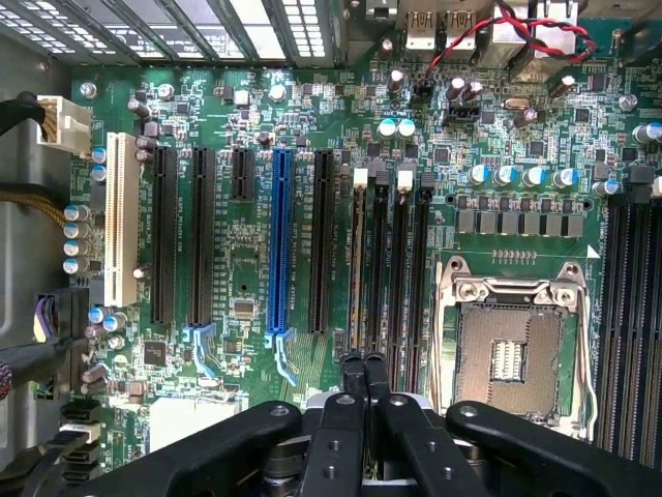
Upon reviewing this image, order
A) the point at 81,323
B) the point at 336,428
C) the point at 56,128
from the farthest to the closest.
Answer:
the point at 81,323
the point at 56,128
the point at 336,428

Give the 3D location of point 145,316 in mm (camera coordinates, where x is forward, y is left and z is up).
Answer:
(215, 98, -33)

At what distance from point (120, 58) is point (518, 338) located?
242 millimetres

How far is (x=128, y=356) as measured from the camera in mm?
216

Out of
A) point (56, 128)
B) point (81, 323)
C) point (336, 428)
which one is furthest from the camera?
point (81, 323)

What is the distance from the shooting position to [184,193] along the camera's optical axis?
0.210m

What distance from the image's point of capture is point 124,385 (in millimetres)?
216

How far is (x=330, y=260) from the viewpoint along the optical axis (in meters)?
0.205

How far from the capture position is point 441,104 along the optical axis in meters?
0.200

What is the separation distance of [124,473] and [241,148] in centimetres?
15.5

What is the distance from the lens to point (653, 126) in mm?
187

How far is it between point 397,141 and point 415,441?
0.494 feet

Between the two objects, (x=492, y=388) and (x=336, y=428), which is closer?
(x=336, y=428)

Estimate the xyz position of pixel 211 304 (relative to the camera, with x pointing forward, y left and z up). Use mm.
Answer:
(212, 62, -27)

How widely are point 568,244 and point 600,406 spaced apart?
8.1cm

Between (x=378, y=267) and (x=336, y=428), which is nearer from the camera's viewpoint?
(x=336, y=428)

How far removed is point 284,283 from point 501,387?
120mm

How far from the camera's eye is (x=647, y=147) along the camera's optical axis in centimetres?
19.5

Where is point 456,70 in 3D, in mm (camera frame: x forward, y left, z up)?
(198, -62, 89)

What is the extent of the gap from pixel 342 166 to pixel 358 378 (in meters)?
0.109

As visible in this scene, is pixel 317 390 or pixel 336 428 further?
pixel 317 390

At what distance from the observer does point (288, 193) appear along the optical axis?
0.646 ft

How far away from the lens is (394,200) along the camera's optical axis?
0.658ft
